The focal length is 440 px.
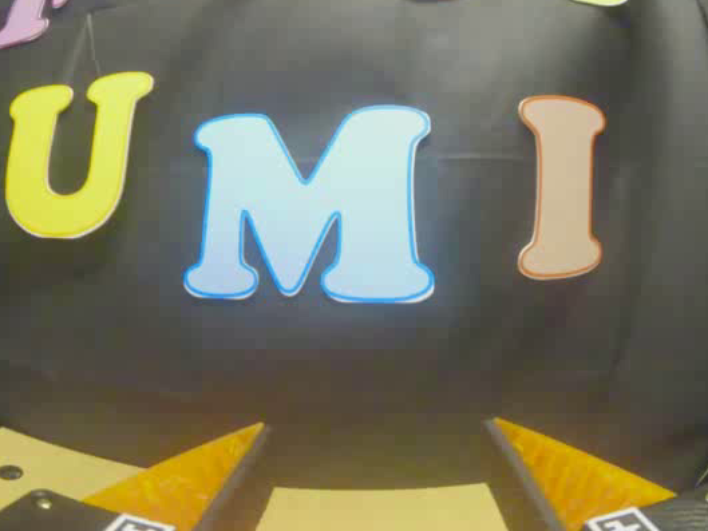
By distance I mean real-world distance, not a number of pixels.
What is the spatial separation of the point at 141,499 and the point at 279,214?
0.559m

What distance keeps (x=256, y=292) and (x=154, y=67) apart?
19.61 inches

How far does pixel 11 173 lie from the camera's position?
600mm

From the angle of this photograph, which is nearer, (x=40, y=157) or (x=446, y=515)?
(x=446, y=515)

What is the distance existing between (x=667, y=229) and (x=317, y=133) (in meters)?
0.629

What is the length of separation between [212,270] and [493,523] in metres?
0.607

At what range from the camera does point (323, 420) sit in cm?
63.1

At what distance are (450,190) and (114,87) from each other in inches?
24.73

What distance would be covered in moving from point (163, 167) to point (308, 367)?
1.383 ft

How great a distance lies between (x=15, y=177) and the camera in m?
0.601

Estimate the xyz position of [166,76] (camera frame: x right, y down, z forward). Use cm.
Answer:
(-33.7, -37.2, 64.2)

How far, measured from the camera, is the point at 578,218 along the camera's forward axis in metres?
0.626

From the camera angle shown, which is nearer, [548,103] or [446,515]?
[446,515]

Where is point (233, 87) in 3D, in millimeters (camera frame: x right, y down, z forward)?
(-206, -335, 646)

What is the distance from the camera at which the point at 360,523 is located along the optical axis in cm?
54.2

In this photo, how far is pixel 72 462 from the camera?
1.938 feet

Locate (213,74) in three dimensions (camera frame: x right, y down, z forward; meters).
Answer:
(-0.247, -0.369, 0.646)

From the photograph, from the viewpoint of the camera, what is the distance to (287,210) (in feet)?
2.041

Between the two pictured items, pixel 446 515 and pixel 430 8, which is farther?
pixel 430 8

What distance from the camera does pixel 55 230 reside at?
606mm

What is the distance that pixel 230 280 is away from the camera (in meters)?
0.618
